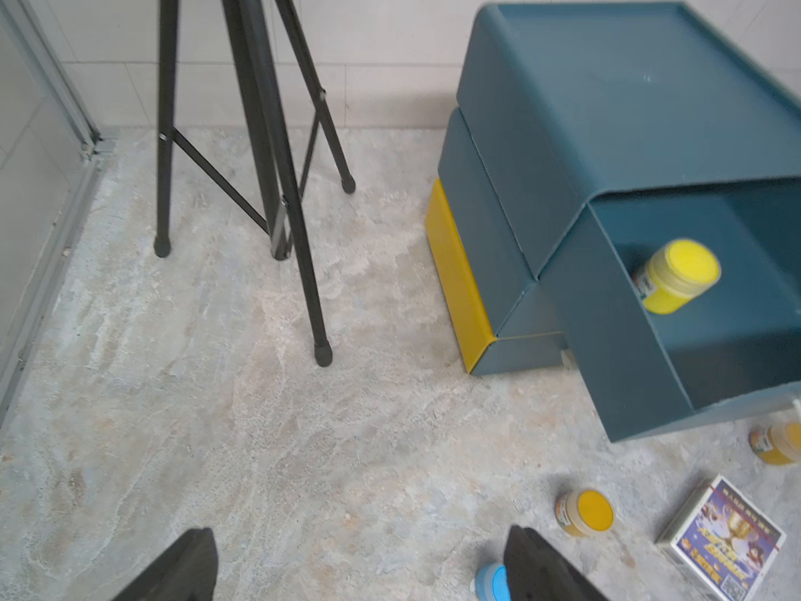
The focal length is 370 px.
1. Before approaching the blue can, how far must I move horizontally and vertically to be lined up?
0.097 meters to the right, 0.195 meters down
2. left/right + up/down from the gripper's centerline to the tripod
0.054 meters to the left, 0.073 meters up
3. How far must the end effector move forward until its tips are level with the blue can?
0.101 meters
